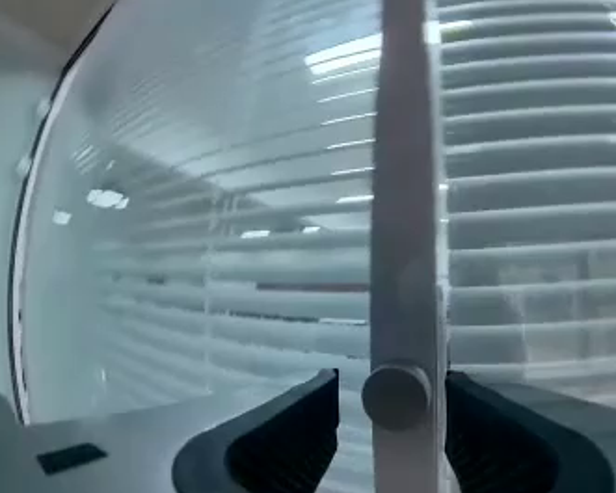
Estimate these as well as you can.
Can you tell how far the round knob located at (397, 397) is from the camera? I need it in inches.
Depth: 4.0in.

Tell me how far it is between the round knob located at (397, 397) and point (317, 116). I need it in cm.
I'd say 18.0cm.

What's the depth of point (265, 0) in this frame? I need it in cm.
Close to 26.4cm.

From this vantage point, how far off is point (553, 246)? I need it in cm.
Roughly 9.8cm.

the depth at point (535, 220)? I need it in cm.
About 10.4cm from the camera.

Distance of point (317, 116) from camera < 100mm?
no

